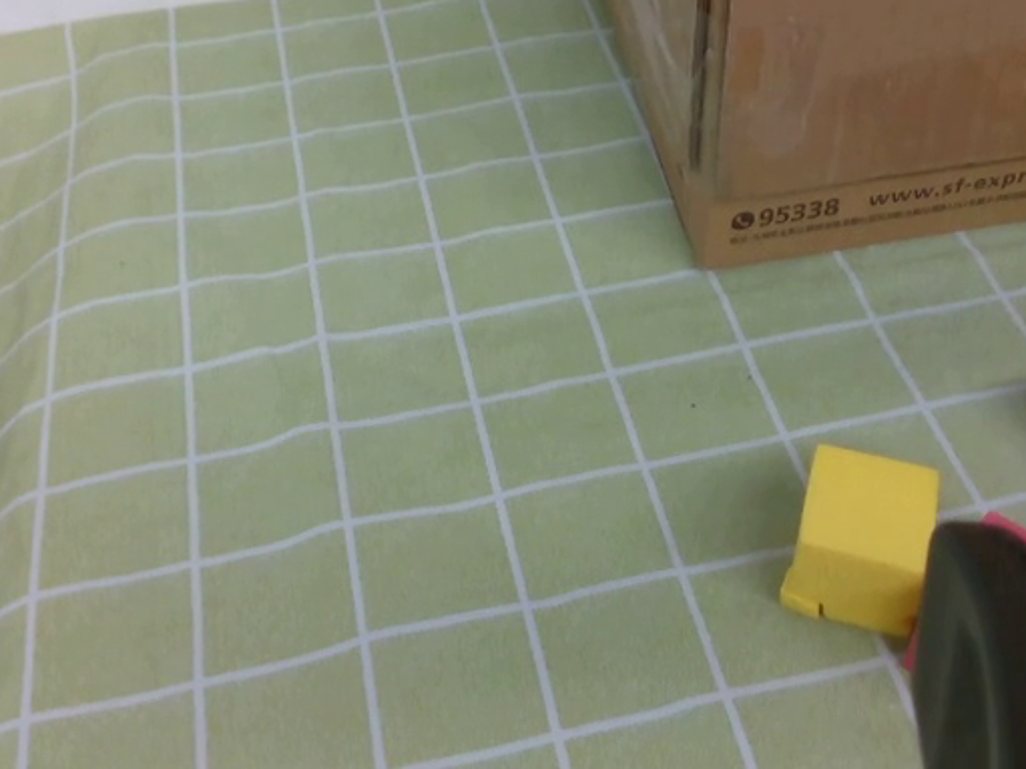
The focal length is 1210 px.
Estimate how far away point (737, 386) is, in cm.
43.8
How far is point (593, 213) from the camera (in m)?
0.506
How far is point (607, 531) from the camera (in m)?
0.398
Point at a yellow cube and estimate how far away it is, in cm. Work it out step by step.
Position in the image: (864, 539)
Endpoints: (844, 624), (885, 456)
Apparent size = √((885 - 844)² + (624 - 456)²) = 173 px
Physical size ≈ 5.2 cm
Depth = focal length × physical size / apparent size = 1210 × 5.2 / 173 = 36.4 cm
